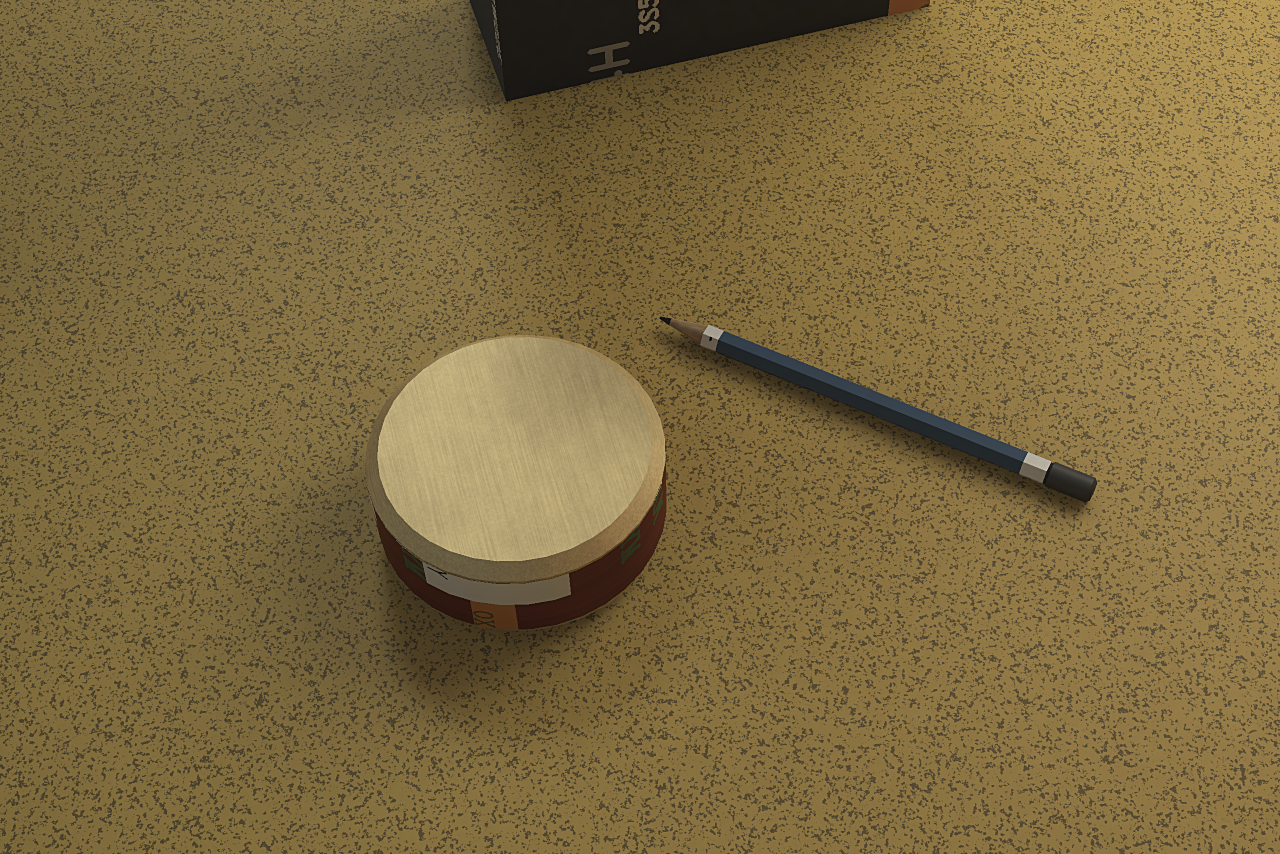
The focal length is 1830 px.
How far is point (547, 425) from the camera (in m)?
0.519
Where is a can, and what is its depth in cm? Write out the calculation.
Position in the image: (518, 482)
Endpoints: (367, 485), (665, 480)
Apparent size = √((665 − 367)² + (485 − 480)²) = 298 px
Real size ≈ 8.3 cm
Distance = focal length × real size ÷ apparent size = 1830 × 8.3 ÷ 298 = 51.0 cm
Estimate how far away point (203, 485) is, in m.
0.552
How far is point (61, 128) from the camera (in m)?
0.641
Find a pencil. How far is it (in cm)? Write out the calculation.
Position in the image: (891, 410)
Endpoints: (659, 317), (1093, 491)
Apparent size = √((1093 − 659)² + (491 − 317)²) = 468 px
Real size ≈ 14.4 cm
Distance = focal length × real size ÷ apparent size = 1830 × 14.4 ÷ 468 = 56.3 cm
